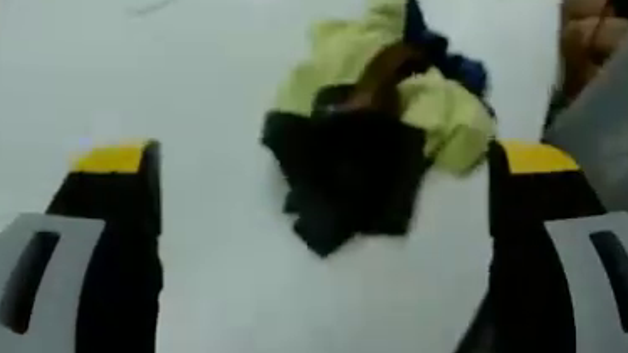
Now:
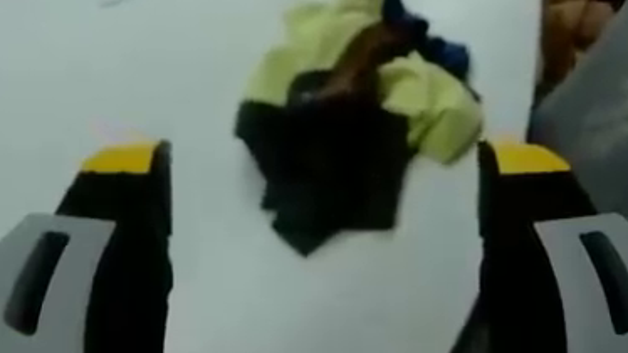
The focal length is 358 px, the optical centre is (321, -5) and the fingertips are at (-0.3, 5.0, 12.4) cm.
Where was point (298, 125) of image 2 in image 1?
[322, 136]
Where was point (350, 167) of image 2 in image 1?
[368, 176]
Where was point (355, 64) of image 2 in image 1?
[376, 80]
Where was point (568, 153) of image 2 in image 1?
[578, 157]
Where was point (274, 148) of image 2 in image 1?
[299, 157]
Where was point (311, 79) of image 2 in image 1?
[335, 93]
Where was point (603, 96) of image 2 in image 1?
[616, 113]
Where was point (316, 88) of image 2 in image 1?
[340, 101]
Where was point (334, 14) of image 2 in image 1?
[358, 31]
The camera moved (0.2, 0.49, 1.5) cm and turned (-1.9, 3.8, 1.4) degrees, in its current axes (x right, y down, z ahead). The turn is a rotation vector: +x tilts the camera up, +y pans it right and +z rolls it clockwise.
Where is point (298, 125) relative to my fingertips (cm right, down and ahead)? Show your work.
Match in image 1: (322, 136)
Lens distortion: small
Corrected for the turn = (322, 136) rotated by (1.9, -3.8, -1.4) degrees = (302, 123)
Shift in x = 302 - 298 = 4 px, too small to triangulate
Estimated depth: about 21.9 cm
Right of the camera: about -1.5 cm
Down from the camera: about 8.3 cm
Offset = (right, down, depth) - fingertips = (-1.5, 8.3, 21.9) - (-0.3, 5.0, 12.4) = (-1.2, 3.3, 9.5) cm
Would the fingertips close on that exact spot? no
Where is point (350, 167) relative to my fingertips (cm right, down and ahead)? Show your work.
Match in image 1: (368, 176)
Lens distortion: too large to triangulate
Estimated depth: about 22.3 cm
Right of the camera: about 1.9 cm
Down from the camera: about 11.7 cm
Offset = (right, down, depth) - fingertips = (1.9, 11.7, 22.3) - (-0.3, 5.0, 12.4) = (2.2, 6.7, 9.9) cm
Would the fingertips close on that exact spot? no
